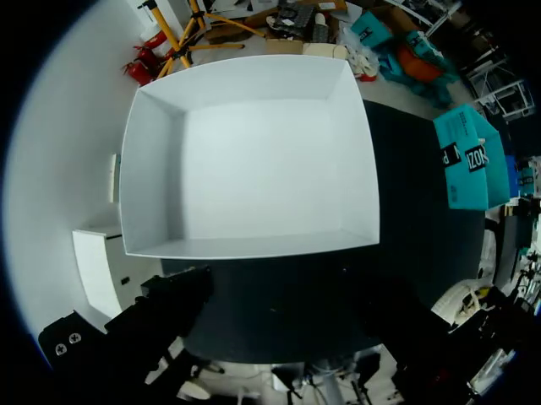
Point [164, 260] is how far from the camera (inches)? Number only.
13
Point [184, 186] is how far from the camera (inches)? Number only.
13
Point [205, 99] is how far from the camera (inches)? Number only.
12
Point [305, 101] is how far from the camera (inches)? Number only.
13
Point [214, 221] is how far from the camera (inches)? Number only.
13
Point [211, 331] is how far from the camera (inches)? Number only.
14
